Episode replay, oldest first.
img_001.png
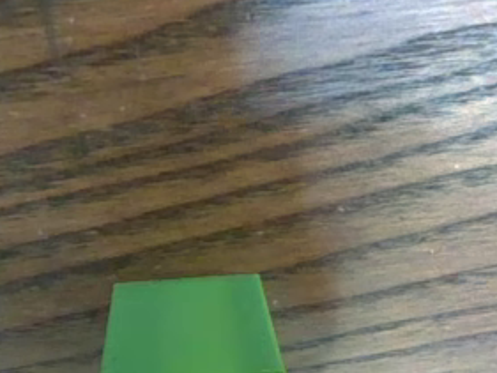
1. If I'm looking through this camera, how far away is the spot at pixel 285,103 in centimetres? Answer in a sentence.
In camera coordinates, the spot at pixel 285,103 has a depth of 9.1 cm.
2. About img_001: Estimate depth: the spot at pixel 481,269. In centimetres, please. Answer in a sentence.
Along the camera's viewing axis, the spot at pixel 481,269 is 10.8 cm out.
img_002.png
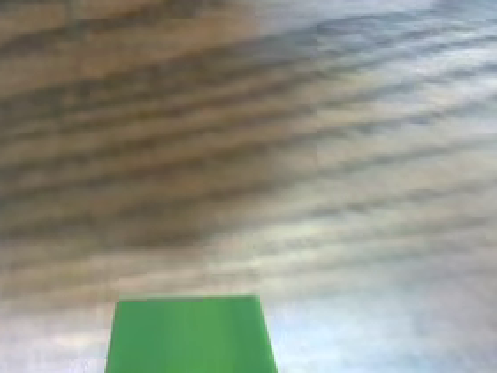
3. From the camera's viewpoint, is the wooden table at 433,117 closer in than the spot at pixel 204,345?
no
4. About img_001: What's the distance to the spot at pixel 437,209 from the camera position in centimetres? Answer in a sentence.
The distance between the lens and the spot at pixel 437,209 is 10.2 cm.
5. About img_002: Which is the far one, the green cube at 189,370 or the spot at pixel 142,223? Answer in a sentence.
Given the green cube at 189,370 and the spot at pixel 142,223, the farther one from the lens is the spot at pixel 142,223.
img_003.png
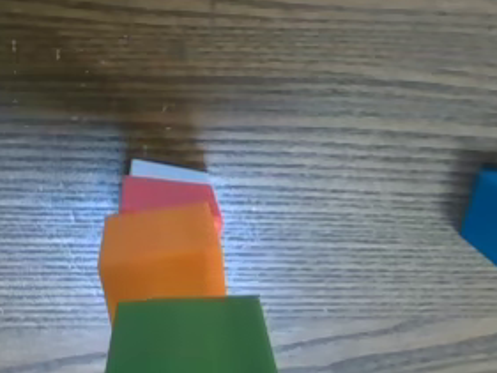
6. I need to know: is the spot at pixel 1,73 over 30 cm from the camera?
no
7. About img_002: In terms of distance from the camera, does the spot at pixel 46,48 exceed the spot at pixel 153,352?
yes
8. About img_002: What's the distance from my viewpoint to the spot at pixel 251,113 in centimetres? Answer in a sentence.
The distance between the camera and the spot at pixel 251,113 comes out to 13.4 cm.
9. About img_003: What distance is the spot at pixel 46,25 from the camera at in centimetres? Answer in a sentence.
The spot at pixel 46,25 is at a depth of 17.2 cm.
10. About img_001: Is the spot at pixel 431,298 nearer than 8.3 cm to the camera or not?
no
